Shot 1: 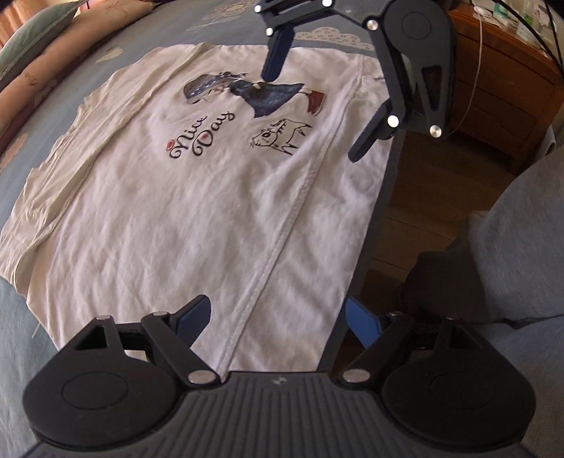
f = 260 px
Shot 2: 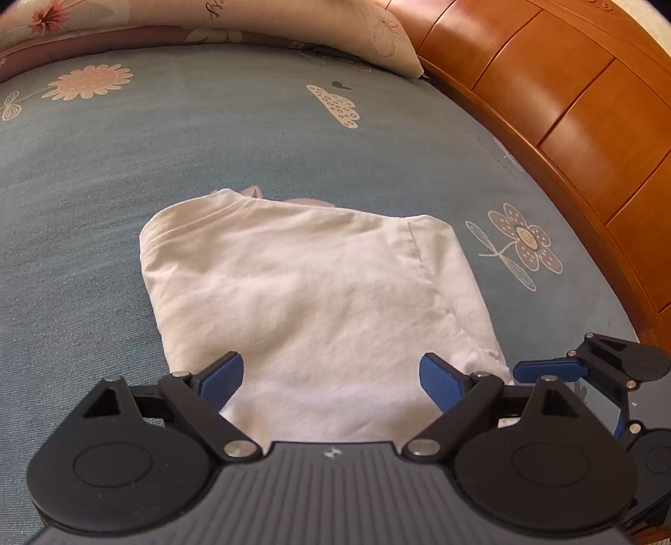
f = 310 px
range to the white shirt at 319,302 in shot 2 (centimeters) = 19.5
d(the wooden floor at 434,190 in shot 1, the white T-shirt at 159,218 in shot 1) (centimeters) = 78.7
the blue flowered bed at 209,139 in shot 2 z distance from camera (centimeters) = 28.2
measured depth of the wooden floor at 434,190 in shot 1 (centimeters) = 71.4
